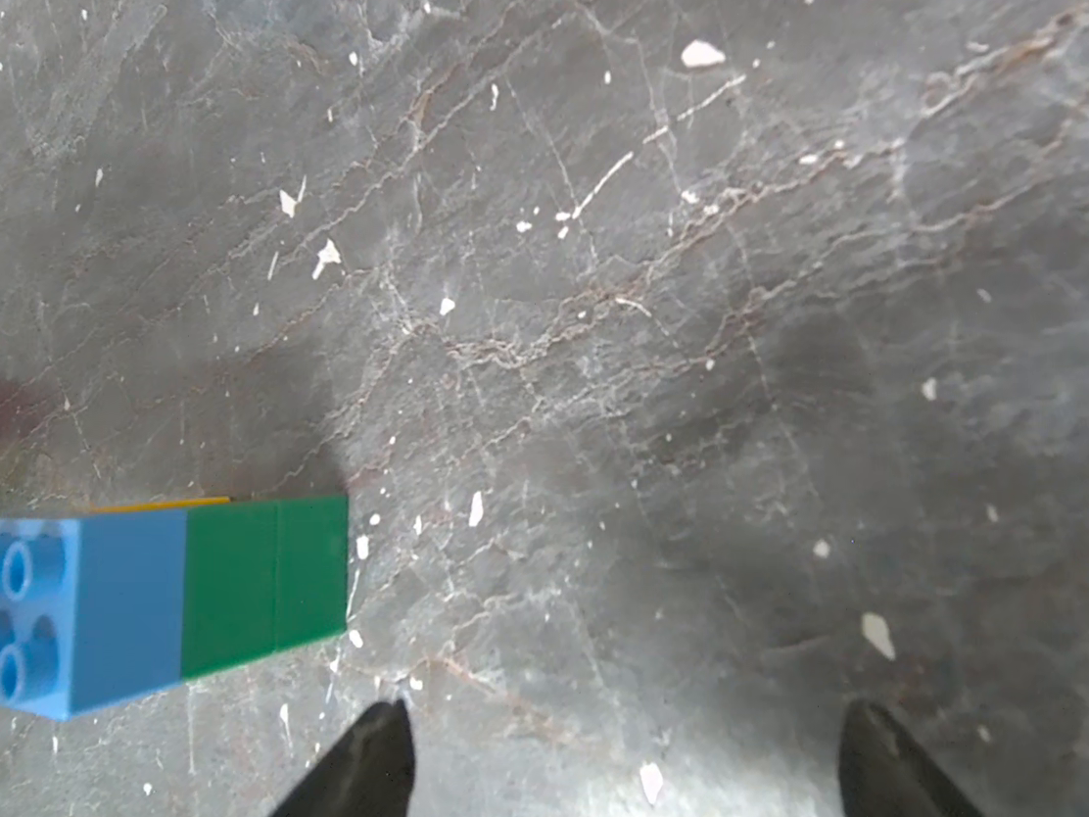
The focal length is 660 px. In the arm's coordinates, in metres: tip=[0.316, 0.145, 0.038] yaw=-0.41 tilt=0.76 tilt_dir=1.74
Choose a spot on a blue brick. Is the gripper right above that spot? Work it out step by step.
Blue brick: at (51, 627)
Spot straight below the gripper: (707, 678)
Offset right in the picture ≈ -0.100 m
Offset up in the picture ≈ 0.008 m
Picture right, in the arm's axes = (cos(yaw), sin(yaw)) = (cos(-0.41), sin(-0.41)) = (0.917, -0.399)
Picture up, in the arm's axes = (-sin(yaw), cos(yaw)) = (0.399, 0.917)
Move = offset right × picture right + offset up × picture up = -0.100 × (0.917, -0.399) + 0.008 × (0.399, 0.917) = (-0.089, 0.047) m
Target = tip + move = (0.316, 0.145) + (-0.089, 0.047) = (0.227, 0.192) m
Length of the move = √((-0.089)² + 0.047²) = 0.101 m
Lined up (within 0.02 m)? 0.101 ≥ 0.02, so no
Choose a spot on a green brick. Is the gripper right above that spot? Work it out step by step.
Green brick: at (233, 529)
Spot straight below the gripper: (707, 678)
Offset right in the picture ≈ -0.096 m
Offset up in the picture ≈ 0.022 m
Picture right, in the arm's axes = (cos(yaw), sin(yaw)) = (cos(-0.41), sin(-0.41)) = (0.917, -0.399)
Picture up, in the arm's axes = (-sin(yaw), cos(yaw)) = (0.399, 0.917)
Move = offset right × picture right + offset up × picture up = -0.096 × (0.917, -0.399) + 0.022 × (0.399, 0.917) = (-0.079, 0.058) m
Target = tip + move = (0.316, 0.145) + (-0.079, 0.058) = (0.237, 0.203) m
Length of the move = √((-0.079)² + 0.058²) = 0.098 m
Lined up (within 0.02 m)? 0.098 ≥ 0.02, so no
